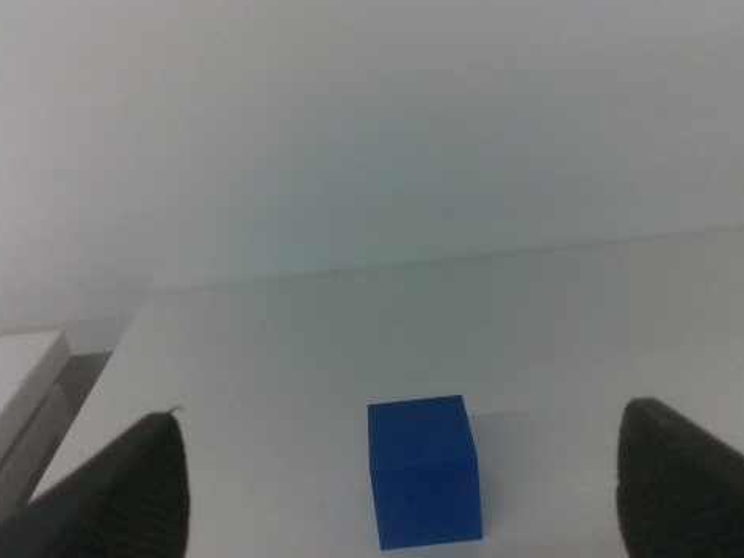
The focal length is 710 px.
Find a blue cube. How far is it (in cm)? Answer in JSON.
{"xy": [422, 471], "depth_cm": 31.9}
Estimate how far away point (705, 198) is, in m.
0.632
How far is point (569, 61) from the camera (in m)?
0.578
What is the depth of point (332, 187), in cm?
61.9
